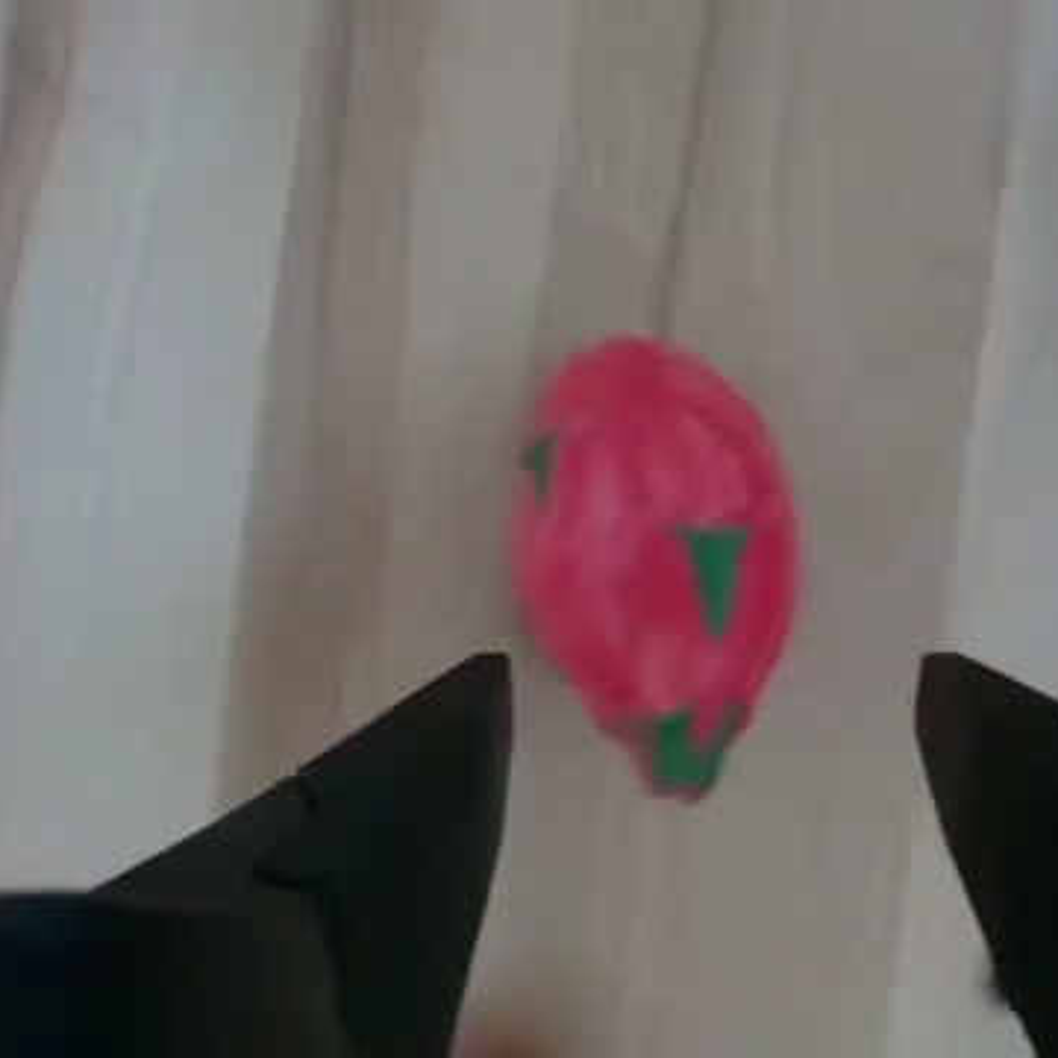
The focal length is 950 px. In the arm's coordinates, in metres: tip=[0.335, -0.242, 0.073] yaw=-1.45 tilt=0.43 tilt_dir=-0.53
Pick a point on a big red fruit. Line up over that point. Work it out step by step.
Big red fruit: pixel (659, 574)
Where the gripper would land: (646, 663)
Error right in the image ≈ 0.002 m
Error up in the image ≈ 0.013 m
Image right, in the arm's axes = (cos(yaw), sin(yaw)) = (cos(-1.45), sin(-1.45)) = (0.121, -0.993)
Image up, in the arm's axes = (-sin(yaw), cos(yaw)) = (0.993, 0.121)
Move = error right · image right + error up · image up = 0.002 · (0.121, -0.993) + 0.013 · (0.993, 0.121) = (0.013, 0.000) m
New position = tip + move = (0.335, -0.242) + (0.013, 0.000) = (0.348, -0.242) m
Distance to move = √(0.013² + 0.000²) = 0.013 m
Lined up before the move (within 0.02 m)? 0.013 < 0.02, so yes
